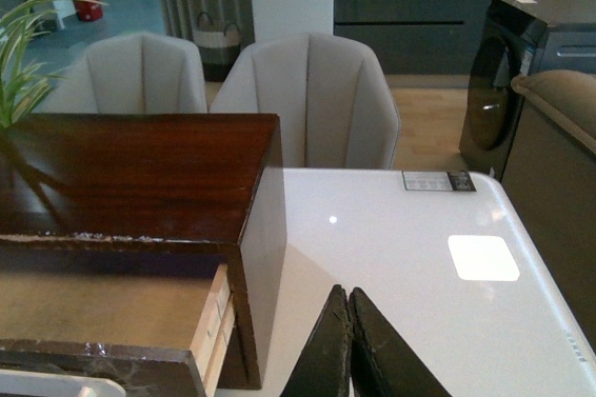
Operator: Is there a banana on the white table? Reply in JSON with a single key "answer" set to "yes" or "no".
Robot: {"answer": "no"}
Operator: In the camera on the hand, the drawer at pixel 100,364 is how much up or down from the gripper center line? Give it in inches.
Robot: Target offset 6.2 in down.
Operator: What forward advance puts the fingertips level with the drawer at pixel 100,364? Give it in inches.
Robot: 4.3 in ahead.
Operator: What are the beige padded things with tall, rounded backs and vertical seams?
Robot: Upholstered chairs
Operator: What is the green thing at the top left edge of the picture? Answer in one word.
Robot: Plant
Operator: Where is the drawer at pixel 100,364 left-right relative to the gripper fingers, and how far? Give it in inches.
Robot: Estimate: 5.8 in to the left.
